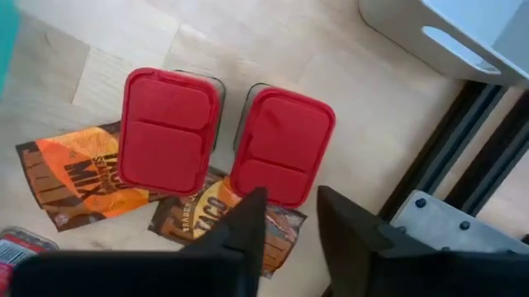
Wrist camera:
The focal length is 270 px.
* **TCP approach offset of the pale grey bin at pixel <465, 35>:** 60 mm
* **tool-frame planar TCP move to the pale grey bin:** right by 98 mm; up by 63 mm
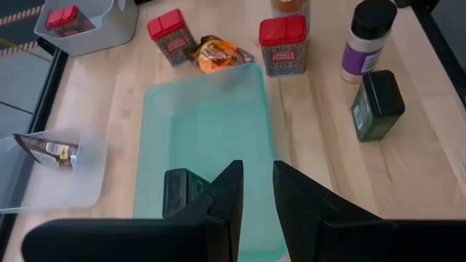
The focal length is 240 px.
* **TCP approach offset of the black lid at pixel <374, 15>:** 199 mm
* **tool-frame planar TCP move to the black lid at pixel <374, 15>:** right by 148 mm; up by 91 mm
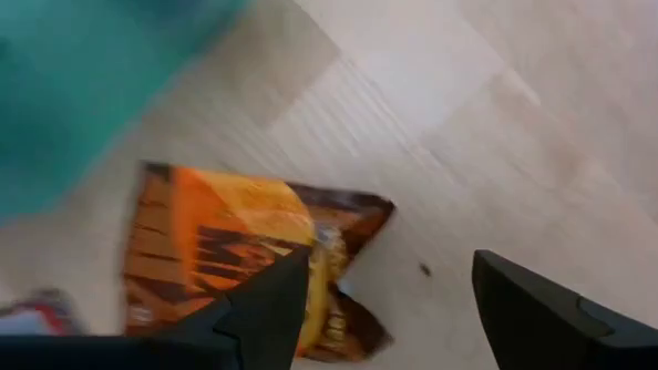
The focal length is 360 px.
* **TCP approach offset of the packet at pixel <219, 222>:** 37 mm
